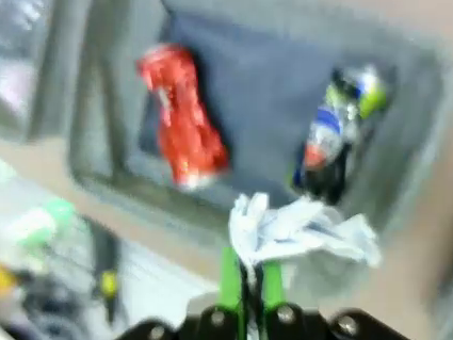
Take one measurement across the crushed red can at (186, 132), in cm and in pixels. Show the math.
Physical size ≈ 12.5 cm
Edges: (156, 47), (205, 183)
Size in the image = √((205 - 156)² + (183 - 47)²) = 145 px
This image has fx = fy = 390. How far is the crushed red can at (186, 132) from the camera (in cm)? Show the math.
Distance from the camera = focal length · physical size / size in the image = 390 · 12.5 / 145 = 33.6 cm
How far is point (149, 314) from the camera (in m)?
0.69
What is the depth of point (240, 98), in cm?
34.6
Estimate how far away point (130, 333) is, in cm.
9.9
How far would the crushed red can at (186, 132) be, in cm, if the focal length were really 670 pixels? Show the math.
Distance from the camera = focal length · physical size / size in the image = 670 · 12.5 / 145 = 57.8 cm
